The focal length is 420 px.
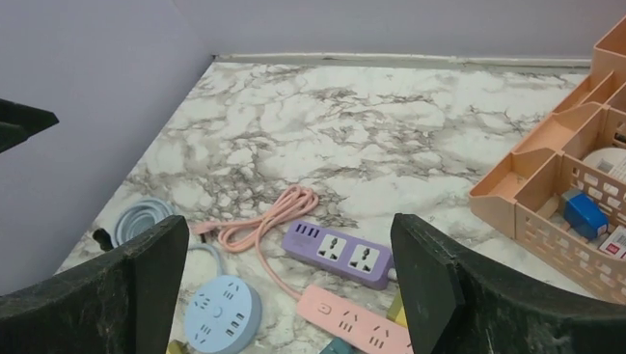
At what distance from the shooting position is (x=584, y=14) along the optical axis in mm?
578

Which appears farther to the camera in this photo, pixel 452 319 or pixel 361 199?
pixel 361 199

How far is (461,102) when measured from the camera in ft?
2.19

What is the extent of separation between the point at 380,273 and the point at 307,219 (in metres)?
0.17

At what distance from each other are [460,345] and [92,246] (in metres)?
0.86

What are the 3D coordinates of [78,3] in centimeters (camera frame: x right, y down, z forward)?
(-45.3, -33.5, 79.1)

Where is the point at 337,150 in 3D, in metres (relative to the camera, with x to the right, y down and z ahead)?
(0.040, -0.044, 0.706)

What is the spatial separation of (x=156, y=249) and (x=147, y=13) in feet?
3.09

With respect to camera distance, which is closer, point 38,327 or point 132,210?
point 38,327

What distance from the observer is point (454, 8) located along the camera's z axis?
2.164 ft

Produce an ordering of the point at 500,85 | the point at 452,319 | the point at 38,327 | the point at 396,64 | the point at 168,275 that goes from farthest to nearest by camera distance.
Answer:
the point at 396,64, the point at 500,85, the point at 168,275, the point at 452,319, the point at 38,327

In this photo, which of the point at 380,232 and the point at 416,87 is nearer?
the point at 380,232

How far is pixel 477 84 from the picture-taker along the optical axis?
67.5 centimetres

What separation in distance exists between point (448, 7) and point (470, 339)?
68.1cm

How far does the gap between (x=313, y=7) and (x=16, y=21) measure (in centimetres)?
52.5

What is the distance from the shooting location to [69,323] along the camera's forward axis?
0.240 ft

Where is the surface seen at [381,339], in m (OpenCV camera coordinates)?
(0.078, 0.184, 0.478)

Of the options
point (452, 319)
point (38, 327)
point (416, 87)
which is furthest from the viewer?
point (416, 87)

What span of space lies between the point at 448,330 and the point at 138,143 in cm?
96.4

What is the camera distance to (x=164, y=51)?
38.01 inches

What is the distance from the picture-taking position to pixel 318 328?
1.782ft

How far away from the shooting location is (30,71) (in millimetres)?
742

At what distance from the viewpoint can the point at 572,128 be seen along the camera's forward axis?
534 mm
